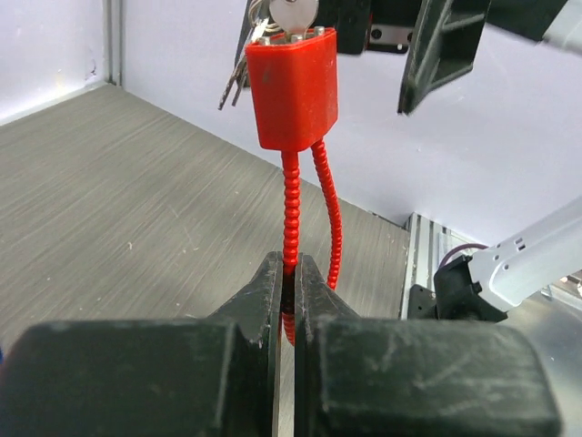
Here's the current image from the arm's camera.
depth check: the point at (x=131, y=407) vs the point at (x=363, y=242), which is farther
point at (x=363, y=242)
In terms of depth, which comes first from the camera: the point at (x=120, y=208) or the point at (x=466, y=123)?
point at (x=120, y=208)
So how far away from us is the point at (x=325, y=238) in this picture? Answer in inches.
24.6
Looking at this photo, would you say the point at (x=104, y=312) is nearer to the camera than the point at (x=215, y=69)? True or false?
True.
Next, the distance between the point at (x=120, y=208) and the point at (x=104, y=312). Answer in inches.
6.9
